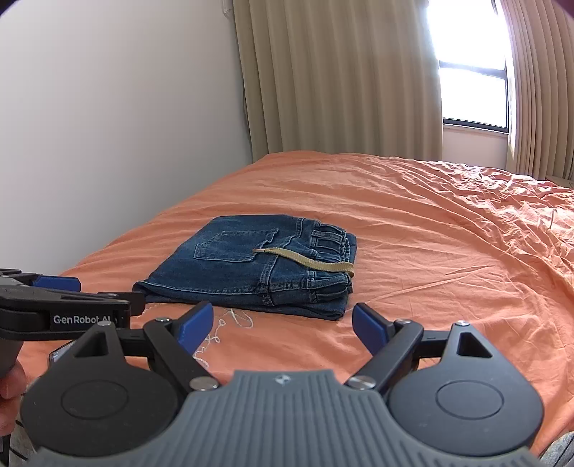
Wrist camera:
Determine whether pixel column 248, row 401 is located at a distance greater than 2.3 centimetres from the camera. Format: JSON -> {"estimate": true}
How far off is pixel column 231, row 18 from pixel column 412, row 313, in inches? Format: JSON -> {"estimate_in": 89.8}
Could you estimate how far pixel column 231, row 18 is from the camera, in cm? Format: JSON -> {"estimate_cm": 153.8}
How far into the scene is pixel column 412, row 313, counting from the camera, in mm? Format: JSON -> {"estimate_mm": 346}
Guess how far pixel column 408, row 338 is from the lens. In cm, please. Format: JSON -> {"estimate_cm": 7.7}
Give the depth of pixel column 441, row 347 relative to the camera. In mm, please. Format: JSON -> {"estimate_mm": 81}
